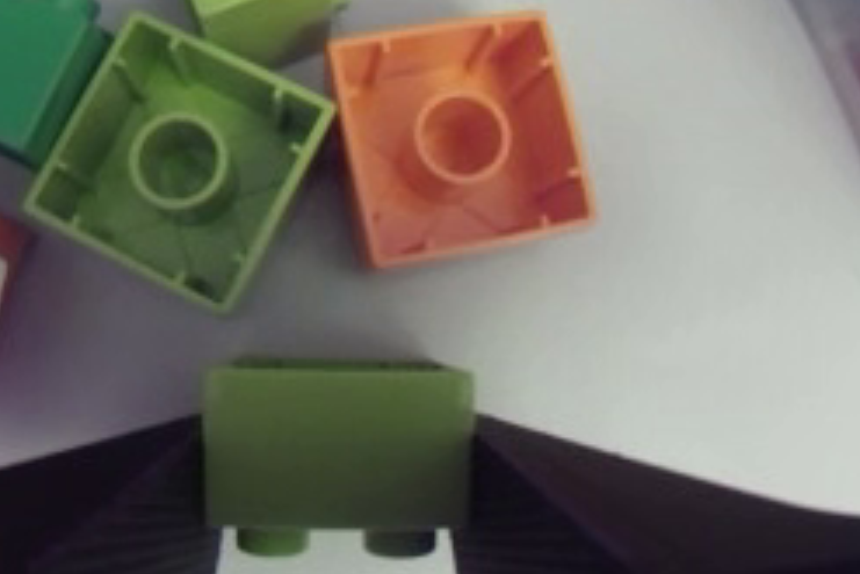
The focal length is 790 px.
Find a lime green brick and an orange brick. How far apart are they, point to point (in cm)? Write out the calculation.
Lime green brick: pixel (335, 436), depth: about 8.9 cm
Orange brick: pixel (468, 179), depth: about 10.4 cm
Difference in the image plane: about 3.5 cm
Depth difference = 10.4 - 8.9 = 1.5 cm
Total distance = sqrt(difference in the image plane^2 + depth difference^2) = sqrt(3.5^2 + 1.5^2) = 3.8 cm
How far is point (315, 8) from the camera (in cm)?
10.8
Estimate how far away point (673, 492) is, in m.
0.06
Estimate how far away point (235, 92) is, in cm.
10.8
